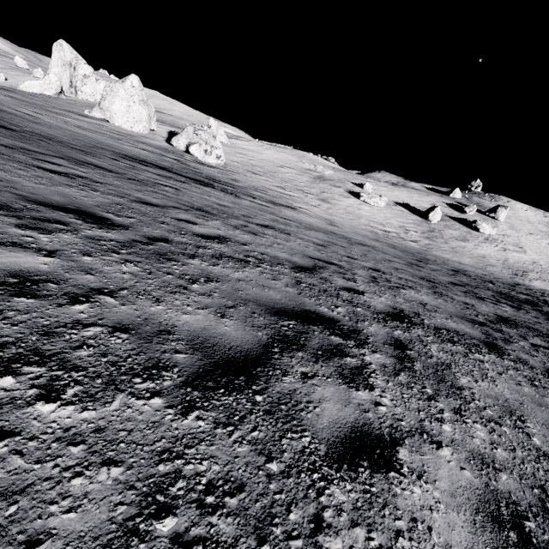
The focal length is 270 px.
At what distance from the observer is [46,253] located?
2.93m

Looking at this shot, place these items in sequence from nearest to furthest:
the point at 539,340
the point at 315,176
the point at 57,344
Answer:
the point at 57,344 → the point at 539,340 → the point at 315,176

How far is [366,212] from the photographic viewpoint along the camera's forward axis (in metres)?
33.2

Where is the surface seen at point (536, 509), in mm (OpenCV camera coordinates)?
(1930, 1728, 2021)

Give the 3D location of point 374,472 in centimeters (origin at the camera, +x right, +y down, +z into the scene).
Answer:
(67, 132, 183)

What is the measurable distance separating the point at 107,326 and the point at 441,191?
262 feet

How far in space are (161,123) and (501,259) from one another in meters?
45.2

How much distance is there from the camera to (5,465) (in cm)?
120

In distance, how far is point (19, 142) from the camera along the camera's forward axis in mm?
7977

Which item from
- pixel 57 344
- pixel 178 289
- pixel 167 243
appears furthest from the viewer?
pixel 167 243

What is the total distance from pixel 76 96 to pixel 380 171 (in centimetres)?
6675

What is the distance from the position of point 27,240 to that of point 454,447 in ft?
15.4

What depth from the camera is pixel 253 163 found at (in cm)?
3447

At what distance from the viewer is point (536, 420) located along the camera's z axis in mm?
3295

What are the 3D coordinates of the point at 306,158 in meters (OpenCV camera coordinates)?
(5.93, -21.41, 50.56)

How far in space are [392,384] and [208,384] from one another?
1989mm

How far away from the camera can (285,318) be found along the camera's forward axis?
3.51 meters

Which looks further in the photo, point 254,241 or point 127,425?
point 254,241

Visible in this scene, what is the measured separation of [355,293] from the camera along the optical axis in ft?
18.8

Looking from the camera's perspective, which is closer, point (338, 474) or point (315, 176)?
point (338, 474)

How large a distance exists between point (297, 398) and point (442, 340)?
12.7 feet

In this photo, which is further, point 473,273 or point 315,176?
point 315,176

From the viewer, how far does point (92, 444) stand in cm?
140
